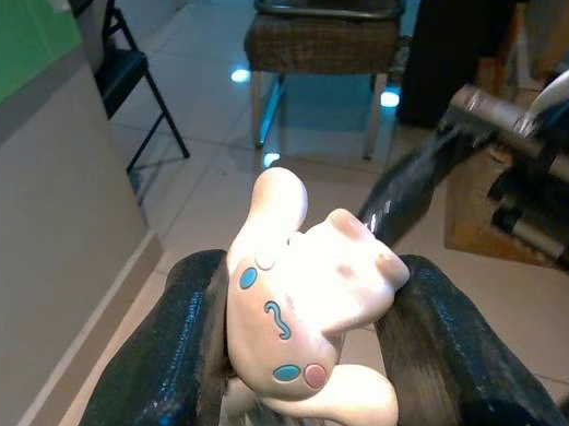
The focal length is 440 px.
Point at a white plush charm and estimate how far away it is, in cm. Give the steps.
Position in the image: (303, 288)
Edges: (228, 294), (387, 307)
Size in pixels = √((387 − 228)² + (307 − 294)²) = 160 px
True size ≈ 3.1 cm
Distance from the camera = focal length × true size / size in pixels = 440 × 3.1 / 160 = 8.5 cm
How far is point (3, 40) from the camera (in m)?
0.58
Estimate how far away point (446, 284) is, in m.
0.08
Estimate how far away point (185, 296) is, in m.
0.08
